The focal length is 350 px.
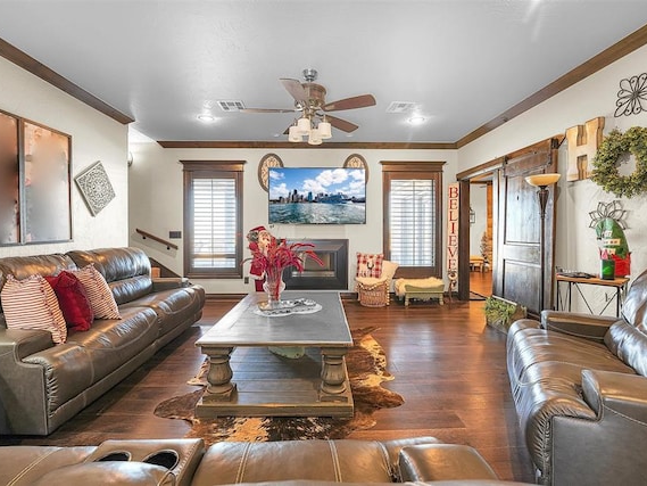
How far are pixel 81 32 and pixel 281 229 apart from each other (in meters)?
4.01

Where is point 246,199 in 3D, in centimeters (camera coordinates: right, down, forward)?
(-141, -79, 629)

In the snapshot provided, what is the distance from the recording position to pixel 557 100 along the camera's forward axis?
3.75 meters

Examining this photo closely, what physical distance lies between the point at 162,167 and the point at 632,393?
6.75 meters

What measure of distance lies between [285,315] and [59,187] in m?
2.89

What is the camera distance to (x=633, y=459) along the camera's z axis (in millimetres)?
1358

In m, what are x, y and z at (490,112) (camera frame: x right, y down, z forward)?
(2.22, -1.74, 4.59)

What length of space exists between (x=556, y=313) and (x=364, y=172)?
4.14 metres

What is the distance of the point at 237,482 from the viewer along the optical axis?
921 mm

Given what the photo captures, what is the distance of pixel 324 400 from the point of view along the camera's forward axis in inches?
94.7

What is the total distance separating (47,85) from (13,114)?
610 millimetres

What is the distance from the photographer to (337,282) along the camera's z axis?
20.8 feet

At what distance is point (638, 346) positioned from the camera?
2.09 meters

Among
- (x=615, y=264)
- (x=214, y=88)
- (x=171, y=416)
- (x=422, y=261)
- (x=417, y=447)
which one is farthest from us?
(x=422, y=261)

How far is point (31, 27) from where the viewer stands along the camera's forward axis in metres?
2.69

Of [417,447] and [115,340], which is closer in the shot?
[417,447]

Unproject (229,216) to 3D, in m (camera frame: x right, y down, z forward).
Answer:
(-1.73, -0.48, 6.32)

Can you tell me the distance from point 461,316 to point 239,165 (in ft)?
14.7

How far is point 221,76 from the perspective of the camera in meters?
3.50

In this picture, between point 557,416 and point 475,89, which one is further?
point 475,89

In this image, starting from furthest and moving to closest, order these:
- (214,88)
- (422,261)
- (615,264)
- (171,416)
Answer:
(422,261), (214,88), (615,264), (171,416)

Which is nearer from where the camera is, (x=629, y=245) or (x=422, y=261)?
(x=629, y=245)

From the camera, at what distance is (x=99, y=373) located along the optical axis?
95.7 inches
